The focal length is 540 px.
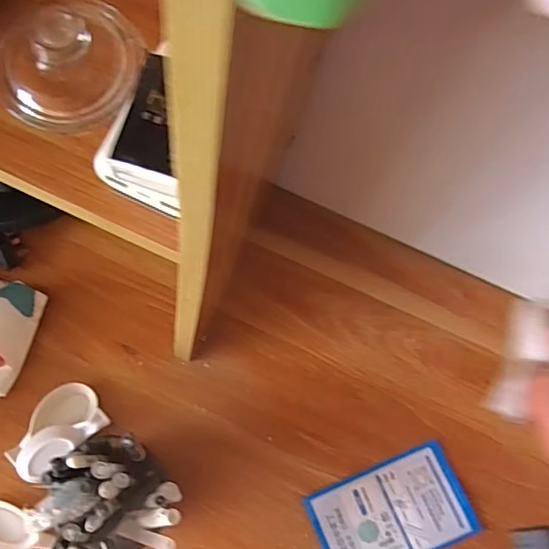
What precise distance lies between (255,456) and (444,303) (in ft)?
0.788

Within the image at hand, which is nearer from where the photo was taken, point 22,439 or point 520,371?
point 22,439

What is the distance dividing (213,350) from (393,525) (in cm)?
22.9

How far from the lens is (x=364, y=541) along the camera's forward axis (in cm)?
47.7

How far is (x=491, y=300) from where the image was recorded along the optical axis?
0.561 m

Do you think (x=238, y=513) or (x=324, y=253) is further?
(x=324, y=253)

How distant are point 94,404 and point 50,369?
0.180 ft

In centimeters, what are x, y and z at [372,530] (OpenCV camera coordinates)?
(8.9, 23.4, 48.2)

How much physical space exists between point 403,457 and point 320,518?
98 mm

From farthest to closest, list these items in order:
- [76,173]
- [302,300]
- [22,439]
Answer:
1. [302,300]
2. [22,439]
3. [76,173]

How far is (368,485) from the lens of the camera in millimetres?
493

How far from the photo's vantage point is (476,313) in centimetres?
55.8

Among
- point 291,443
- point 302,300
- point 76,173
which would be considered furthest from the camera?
point 302,300

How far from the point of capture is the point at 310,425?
1.656 ft

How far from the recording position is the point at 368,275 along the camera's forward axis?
573mm

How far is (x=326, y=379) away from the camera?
521 millimetres

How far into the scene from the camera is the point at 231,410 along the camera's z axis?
495 millimetres

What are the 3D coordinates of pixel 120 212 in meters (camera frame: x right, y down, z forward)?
(-0.087, -0.034, 0.300)

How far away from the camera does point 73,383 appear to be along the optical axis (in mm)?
467

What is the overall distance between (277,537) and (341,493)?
72 mm

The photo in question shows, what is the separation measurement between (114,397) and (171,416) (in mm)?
57

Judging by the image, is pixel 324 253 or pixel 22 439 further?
pixel 324 253

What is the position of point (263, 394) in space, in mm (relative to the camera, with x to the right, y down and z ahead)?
(-11, 115, 505)
